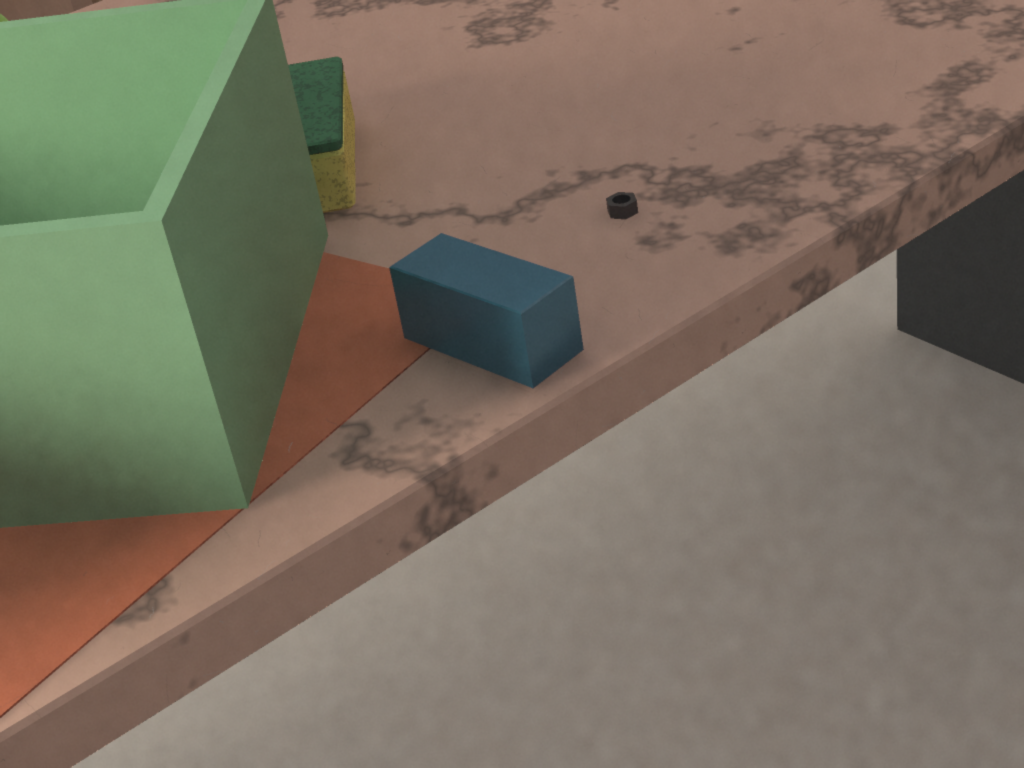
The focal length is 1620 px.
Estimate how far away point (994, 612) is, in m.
1.45
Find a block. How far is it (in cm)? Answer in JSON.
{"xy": [488, 309], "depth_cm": 61.9}
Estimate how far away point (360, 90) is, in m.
0.89
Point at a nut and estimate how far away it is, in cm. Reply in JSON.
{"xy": [622, 205], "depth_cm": 72.5}
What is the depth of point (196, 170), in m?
0.56
